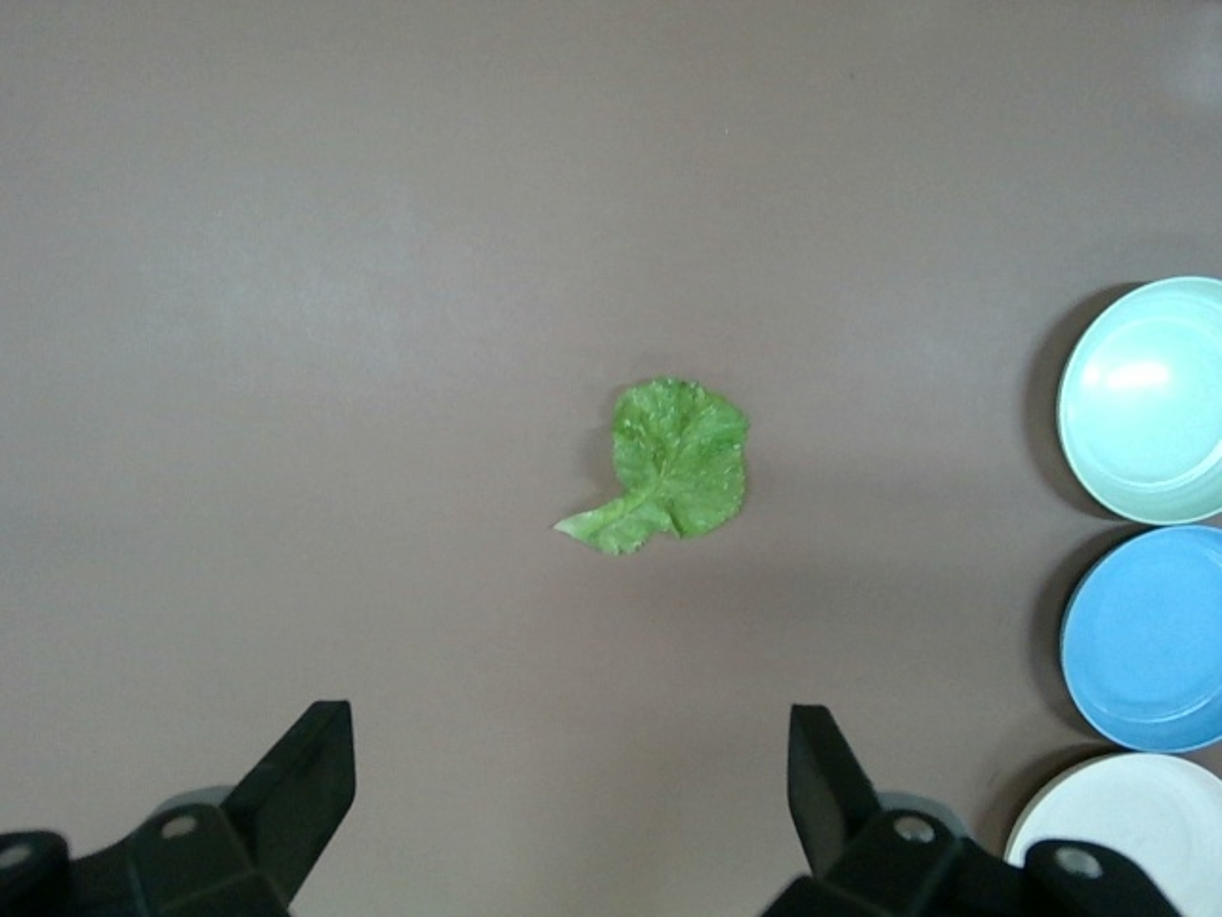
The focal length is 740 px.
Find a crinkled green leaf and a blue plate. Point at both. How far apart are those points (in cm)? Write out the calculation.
Crinkled green leaf: at (676, 434), depth ≈ 58.4 cm
Blue plate: at (1142, 619), depth ≈ 62.6 cm
Offset in the image plane ≈ 43.1 cm
Depth offset = 62.6 − 58.4 = 4.2 cm
Straight-line distance = √(offset in the image plane² + depth offset²) = √(43.1² + 4.2²) = 43.3 cm
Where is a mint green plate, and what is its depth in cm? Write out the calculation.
Pixel: (1138, 405)
Edges: (1139, 289), (1139, 520)
Apparent size = 520 − 289 = 231 px
Actual size ≈ 18.6 cm
Distance = focal length × actual size / apparent size = 740 × 18.6 / 231 = 59.6 cm
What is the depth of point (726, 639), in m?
0.622
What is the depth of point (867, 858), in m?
0.098
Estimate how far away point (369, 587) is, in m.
0.603
